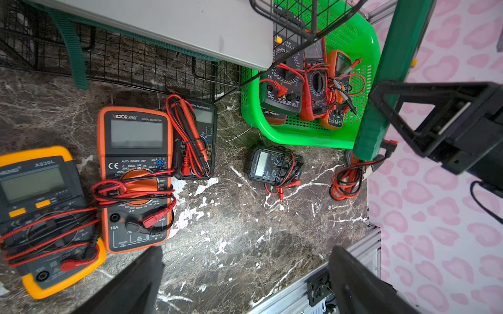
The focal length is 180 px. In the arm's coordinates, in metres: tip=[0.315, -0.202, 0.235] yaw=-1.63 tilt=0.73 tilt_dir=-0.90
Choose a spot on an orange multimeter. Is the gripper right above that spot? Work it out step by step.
Orange multimeter: at (133, 193)
Going straight down, the gripper lands at: (173, 195)
Offset right in the picture ≈ -0.047 m
Offset up in the picture ≈ 0.009 m
Picture right, in the arm's axes = (cos(yaw), sin(yaw)) = (cos(-1.63), sin(-1.63)) = (-0.059, -0.998)
Picture up, in the arm's axes = (-sin(yaw), cos(yaw)) = (0.998, -0.059)
Move = offset right × picture right + offset up × picture up = -0.047 × (-0.059, -0.998) + 0.009 × (0.998, -0.059) = (0.012, 0.046) m
Goal = tip + move = (0.315, -0.202) + (0.012, 0.046) = (0.327, -0.156) m
Distance to move = √(0.012² + 0.046²) = 0.048 m
Lined up (within 0.02 m)? 0.048 ≥ 0.02, so no
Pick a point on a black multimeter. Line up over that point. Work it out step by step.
Black multimeter: at (205, 108)
Going straight down, the gripper lands at: (173, 195)
Offset right in the picture ≈ 0.050 m
Offset up in the picture ≈ 0.121 m
Picture right, in the arm's axes = (cos(yaw), sin(yaw)) = (cos(-1.63), sin(-1.63)) = (-0.059, -0.998)
Picture up, in the arm's axes = (-sin(yaw), cos(yaw)) = (0.998, -0.059)
Move = offset right × picture right + offset up × picture up = 0.050 × (-0.059, -0.998) + 0.121 × (0.998, -0.059) = (0.118, -0.057) m
Goal = tip + move = (0.315, -0.202) + (0.118, -0.057) = (0.433, -0.259) m
Distance to move = √(0.118² + (-0.057)²) = 0.131 m
Lined up already (within 0.02 m)? 0.131 ≥ 0.02, so no
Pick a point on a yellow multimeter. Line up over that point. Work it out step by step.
Yellow multimeter: at (49, 237)
Going straight down, the gripper lands at: (173, 195)
Offset right in the picture ≈ -0.121 m
Offset up in the picture ≈ -0.027 m
Picture right, in the arm's axes = (cos(yaw), sin(yaw)) = (cos(-1.63), sin(-1.63)) = (-0.059, -0.998)
Picture up, in the arm's axes = (-sin(yaw), cos(yaw)) = (0.998, -0.059)
Move = offset right × picture right + offset up × picture up = -0.121 × (-0.059, -0.998) + (-0.027) × (0.998, -0.059) = (-0.020, 0.122) m
Goal = tip + move = (0.315, -0.202) + (-0.020, 0.122) = (0.295, -0.080) m
Distance to move = √((-0.020)² + 0.122²) = 0.124 m
Lined up already (within 0.02 m)? 0.124 ≥ 0.02, so no
